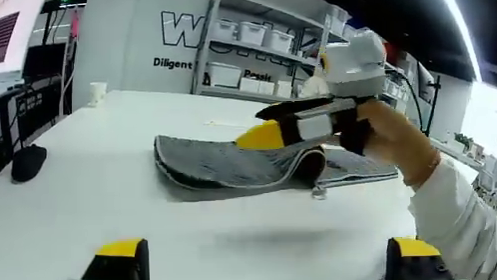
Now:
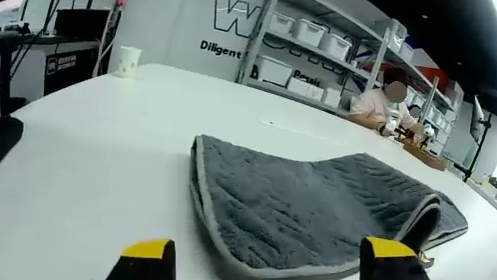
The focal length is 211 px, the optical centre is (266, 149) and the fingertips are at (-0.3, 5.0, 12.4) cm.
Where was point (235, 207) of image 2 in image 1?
[179, 169]
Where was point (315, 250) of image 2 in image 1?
[223, 180]
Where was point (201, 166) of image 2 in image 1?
[160, 153]
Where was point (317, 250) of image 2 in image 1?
[224, 180]
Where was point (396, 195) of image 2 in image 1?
[287, 149]
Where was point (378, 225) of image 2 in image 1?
[276, 170]
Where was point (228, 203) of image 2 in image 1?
[175, 168]
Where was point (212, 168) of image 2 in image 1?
[165, 153]
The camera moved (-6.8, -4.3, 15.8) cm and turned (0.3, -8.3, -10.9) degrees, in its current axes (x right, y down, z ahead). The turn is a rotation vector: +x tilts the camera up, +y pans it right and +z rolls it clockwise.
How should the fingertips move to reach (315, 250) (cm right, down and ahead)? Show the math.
In image 1: (223, 180)
Lens distortion: too large to triangulate
Depth ≈ 15.0 cm
Right of the camera ≈ 3.9 cm
Down from the camera ≈ 8.0 cm
Offset = (right, down, depth) - fingertips = (3.9, 8.0, 15.0) - (-0.3, 5.0, 12.4) = (4.2, 3.0, 2.6) cm
Is that point where the fingertips would close? no
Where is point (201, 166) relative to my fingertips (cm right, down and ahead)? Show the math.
In image 1: (160, 153)
Lens distortion: too large to triangulate
Depth ≈ 17.7 cm
Right of the camera ≈ -5.7 cm
Down from the camera ≈ 1.5 cm
Offset = (right, down, depth) - fingertips = (-5.7, 1.5, 17.7) - (-0.3, 5.0, 12.4) = (-5.4, -3.5, 5.3) cm
Is that point where the fingertips would close? no
